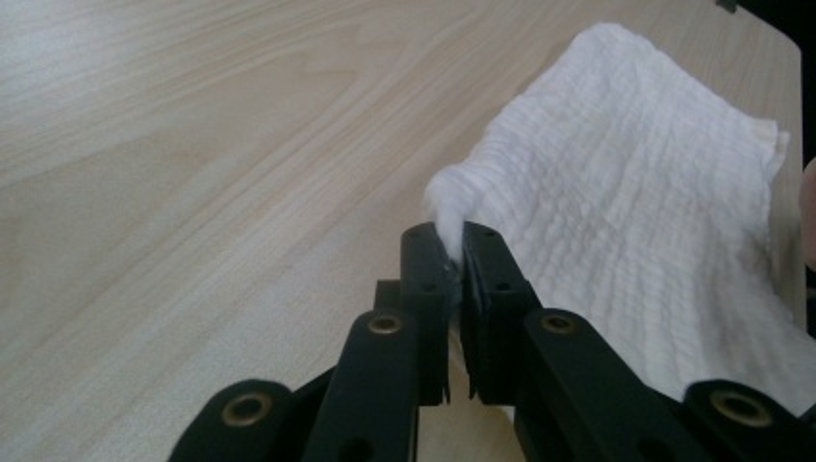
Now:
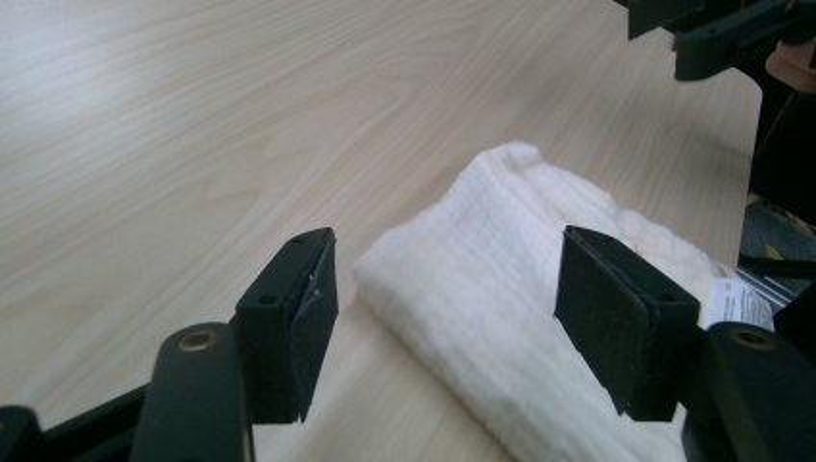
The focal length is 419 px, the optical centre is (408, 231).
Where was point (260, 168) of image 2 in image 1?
[354, 51]
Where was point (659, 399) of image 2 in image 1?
on the gripper
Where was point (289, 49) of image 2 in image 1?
out of view
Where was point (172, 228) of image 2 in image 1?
[275, 93]
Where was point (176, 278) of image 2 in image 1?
[286, 139]
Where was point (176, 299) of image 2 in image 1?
[289, 158]
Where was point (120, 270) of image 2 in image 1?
[228, 125]
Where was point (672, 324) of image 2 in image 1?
on the gripper
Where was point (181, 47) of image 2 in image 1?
out of view
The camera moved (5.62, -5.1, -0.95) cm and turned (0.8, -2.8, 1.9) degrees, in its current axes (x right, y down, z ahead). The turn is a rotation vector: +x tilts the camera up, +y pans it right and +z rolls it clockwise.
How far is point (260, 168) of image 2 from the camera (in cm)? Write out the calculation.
Same point in image 1: (354, 51)
Lens distortion: small
Corrected for the turn = (354, 51) rotated by (-0.8, 2.8, -1.9) degrees = (369, 60)
Shift in x = 369 - 260 = 109 px
Pixels from centre = 369 - 408 = -39 px
Depth = (focal length * move right - pixels from centre * move ahead) / shift = (419 * 5.62 - (-39) * (-0.95)) / 109 = (2354.78 - 37.05) / 109 = 2317.73 / 109 = 21.3 cm
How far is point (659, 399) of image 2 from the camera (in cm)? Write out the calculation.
Same point in image 1: it moves with the camera, so can't triangulate
Depth ≈ 7.3 cm
